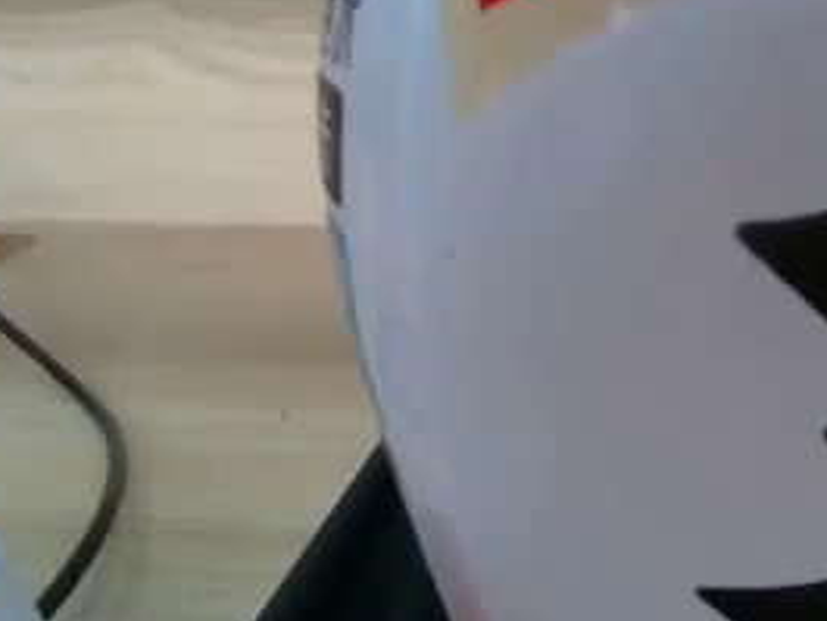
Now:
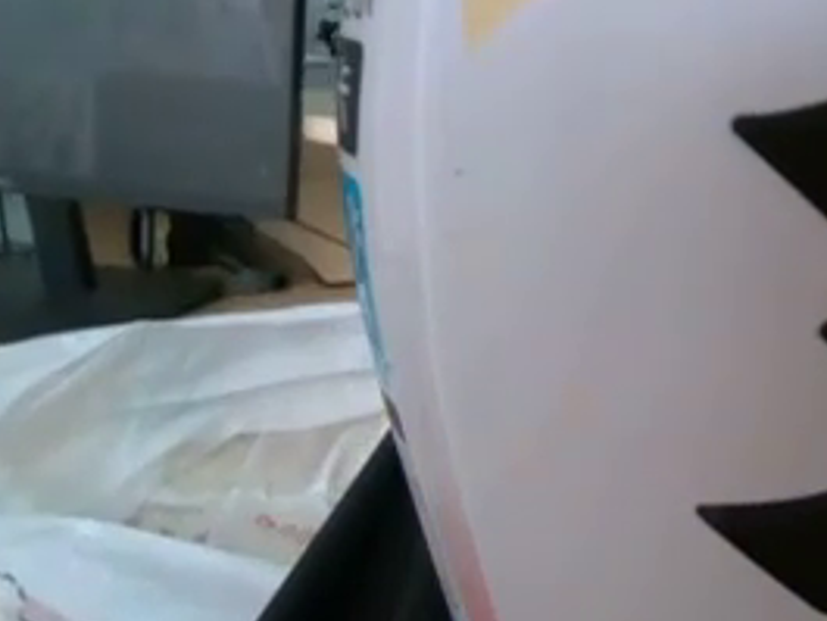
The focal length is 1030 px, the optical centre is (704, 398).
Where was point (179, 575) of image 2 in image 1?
out of view
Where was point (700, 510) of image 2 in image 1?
moved
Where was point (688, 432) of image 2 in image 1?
moved
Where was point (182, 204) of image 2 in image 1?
out of view
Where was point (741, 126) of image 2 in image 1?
moved
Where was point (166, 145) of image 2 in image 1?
out of view
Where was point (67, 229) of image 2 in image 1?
out of view
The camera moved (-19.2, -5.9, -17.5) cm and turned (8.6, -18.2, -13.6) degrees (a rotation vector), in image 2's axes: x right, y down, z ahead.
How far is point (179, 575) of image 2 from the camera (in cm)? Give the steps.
Same point in image 1: out of view, so can't triangulate
Depth ~ 43.3 cm
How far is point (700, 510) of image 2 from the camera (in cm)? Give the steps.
Same point in image 1: it moved, so can't triangulate
Depth ~ 6.3 cm
